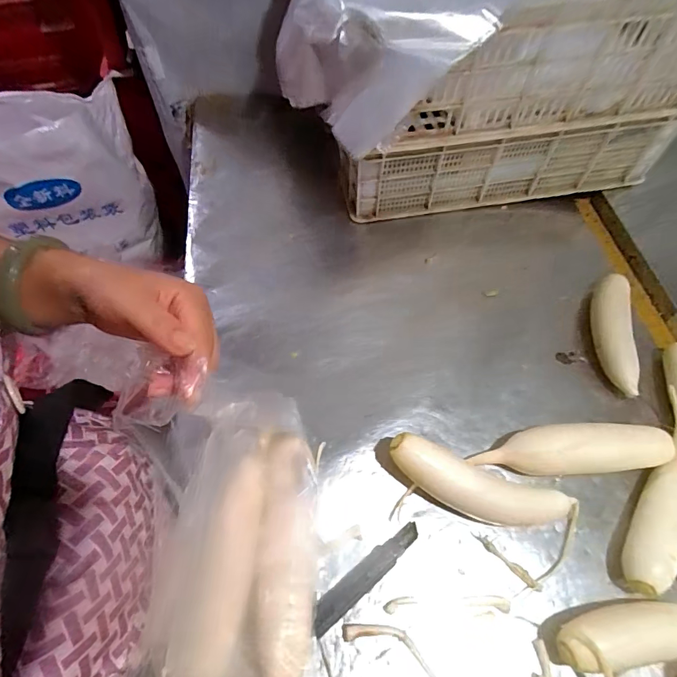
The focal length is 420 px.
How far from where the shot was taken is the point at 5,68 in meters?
1.126

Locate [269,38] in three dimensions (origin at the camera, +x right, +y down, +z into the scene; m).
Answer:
(-0.133, -0.582, 0.810)

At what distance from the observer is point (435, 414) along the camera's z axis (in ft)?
1.982

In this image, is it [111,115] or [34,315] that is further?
[111,115]

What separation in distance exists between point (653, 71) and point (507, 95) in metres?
0.231

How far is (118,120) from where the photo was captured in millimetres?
1061

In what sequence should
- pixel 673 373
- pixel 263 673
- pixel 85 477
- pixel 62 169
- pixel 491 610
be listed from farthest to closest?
pixel 62 169
pixel 673 373
pixel 491 610
pixel 263 673
pixel 85 477

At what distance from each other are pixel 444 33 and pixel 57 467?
23.34 inches

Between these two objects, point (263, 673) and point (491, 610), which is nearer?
point (263, 673)

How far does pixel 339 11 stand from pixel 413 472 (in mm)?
547

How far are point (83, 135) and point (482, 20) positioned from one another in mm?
941

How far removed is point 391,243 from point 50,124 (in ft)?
2.743

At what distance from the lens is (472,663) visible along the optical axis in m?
0.458

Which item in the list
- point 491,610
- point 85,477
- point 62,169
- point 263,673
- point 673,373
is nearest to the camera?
point 85,477

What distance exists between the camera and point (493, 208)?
2.634ft

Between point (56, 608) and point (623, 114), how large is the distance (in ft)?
3.095

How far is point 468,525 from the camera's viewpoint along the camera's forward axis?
1.746 ft

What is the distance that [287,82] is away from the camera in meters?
0.628

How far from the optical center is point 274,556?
1.358 ft

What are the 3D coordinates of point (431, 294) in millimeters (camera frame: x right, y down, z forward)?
(158, -74, 704)

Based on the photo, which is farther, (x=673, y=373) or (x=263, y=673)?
(x=673, y=373)

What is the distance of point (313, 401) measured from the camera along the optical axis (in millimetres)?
590

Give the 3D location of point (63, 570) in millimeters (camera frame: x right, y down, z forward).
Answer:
(-182, 154, 276)
